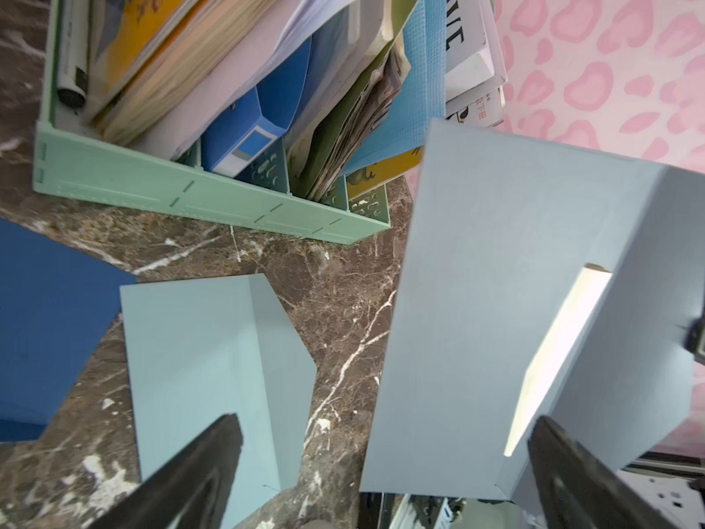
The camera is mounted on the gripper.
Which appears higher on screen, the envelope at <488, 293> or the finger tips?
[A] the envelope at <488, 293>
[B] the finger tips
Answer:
[A]
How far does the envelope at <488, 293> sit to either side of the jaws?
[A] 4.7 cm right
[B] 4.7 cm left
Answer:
[A]
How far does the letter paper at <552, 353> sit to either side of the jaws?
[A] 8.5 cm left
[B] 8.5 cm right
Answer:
[B]
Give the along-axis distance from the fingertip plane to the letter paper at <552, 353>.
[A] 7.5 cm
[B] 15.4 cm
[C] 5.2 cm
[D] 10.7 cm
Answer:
[C]
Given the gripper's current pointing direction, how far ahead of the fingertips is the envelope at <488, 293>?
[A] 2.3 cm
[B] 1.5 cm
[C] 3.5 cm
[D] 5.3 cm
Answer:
[D]
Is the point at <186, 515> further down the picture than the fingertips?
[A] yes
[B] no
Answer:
[A]
